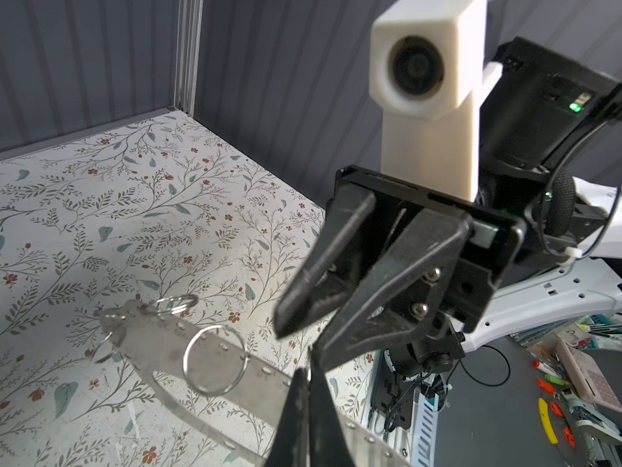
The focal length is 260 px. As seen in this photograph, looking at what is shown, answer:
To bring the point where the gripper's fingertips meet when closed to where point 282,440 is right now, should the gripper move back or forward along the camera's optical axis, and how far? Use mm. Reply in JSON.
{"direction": "back", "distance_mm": 30}

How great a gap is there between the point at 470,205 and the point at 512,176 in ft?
0.217

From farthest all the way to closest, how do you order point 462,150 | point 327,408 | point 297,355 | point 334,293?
point 297,355
point 334,293
point 462,150
point 327,408

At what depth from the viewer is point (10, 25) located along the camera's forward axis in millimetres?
385

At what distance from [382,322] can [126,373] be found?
0.354 metres

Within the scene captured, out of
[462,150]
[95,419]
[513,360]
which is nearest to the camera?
[462,150]

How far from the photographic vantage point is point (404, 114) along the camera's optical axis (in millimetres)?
117

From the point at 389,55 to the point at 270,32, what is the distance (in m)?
0.612

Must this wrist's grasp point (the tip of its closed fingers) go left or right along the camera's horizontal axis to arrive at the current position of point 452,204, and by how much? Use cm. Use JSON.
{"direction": "right", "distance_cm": 7.5}

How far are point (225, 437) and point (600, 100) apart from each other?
0.438 m

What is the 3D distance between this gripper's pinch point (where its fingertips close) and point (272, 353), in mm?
350

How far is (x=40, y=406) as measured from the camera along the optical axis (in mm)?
279

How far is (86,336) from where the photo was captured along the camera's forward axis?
332 mm

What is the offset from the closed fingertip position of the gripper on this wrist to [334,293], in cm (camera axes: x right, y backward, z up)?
(1.6, -5.8, 1.8)

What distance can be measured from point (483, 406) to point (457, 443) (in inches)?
4.42

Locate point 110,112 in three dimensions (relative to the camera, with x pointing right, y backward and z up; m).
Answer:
(-0.464, -0.596, 0.261)

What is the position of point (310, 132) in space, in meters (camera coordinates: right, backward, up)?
(-0.001, -0.667, 0.241)

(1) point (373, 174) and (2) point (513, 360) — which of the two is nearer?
(1) point (373, 174)

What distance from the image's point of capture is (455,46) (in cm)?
8.8

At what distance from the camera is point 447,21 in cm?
8.5

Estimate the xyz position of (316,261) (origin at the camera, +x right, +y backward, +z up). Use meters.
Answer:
(0.002, -0.124, -0.012)

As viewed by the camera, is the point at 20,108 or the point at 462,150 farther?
the point at 20,108

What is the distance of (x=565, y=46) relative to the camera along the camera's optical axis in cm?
42.8

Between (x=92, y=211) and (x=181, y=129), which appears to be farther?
(x=181, y=129)

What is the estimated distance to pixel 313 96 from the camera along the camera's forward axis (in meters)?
0.620

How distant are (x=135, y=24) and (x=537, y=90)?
2.336 ft

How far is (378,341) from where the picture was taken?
0.405 feet
